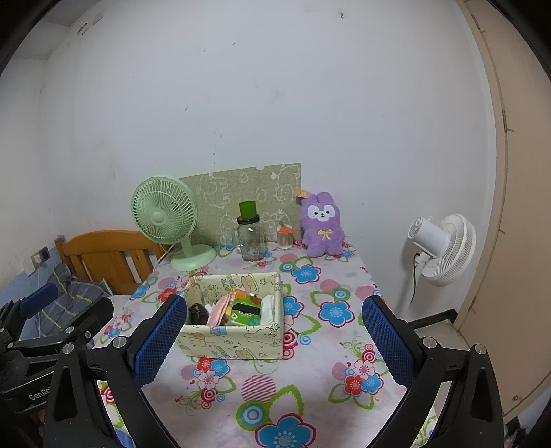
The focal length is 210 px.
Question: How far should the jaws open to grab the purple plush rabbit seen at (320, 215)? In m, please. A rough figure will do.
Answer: 0.12 meters

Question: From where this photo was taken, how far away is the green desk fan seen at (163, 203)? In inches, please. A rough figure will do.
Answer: 21 inches

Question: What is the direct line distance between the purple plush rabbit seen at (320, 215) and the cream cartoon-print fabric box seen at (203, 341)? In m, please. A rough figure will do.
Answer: 0.50 meters

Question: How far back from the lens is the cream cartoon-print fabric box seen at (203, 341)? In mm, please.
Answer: 311 millimeters

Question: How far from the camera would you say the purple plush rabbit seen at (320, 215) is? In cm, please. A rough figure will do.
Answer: 66 centimeters

